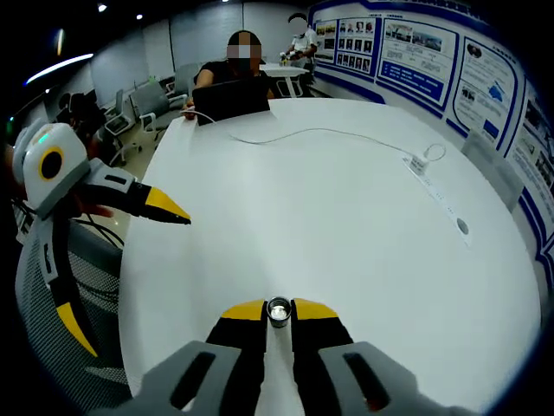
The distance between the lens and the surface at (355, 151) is 36 centimetres.
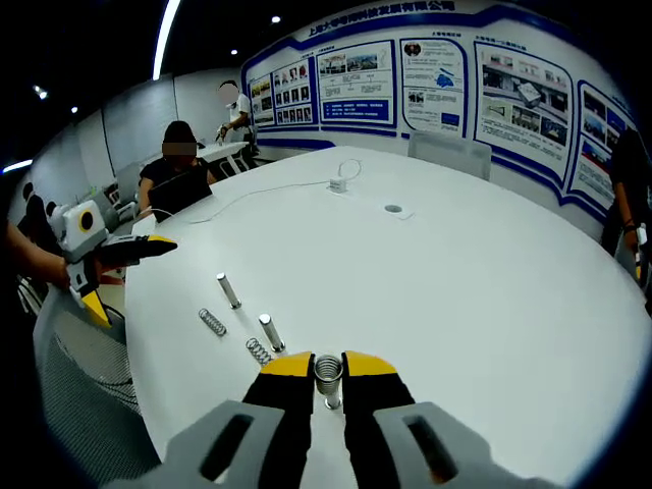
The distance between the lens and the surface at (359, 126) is 225 centimetres.
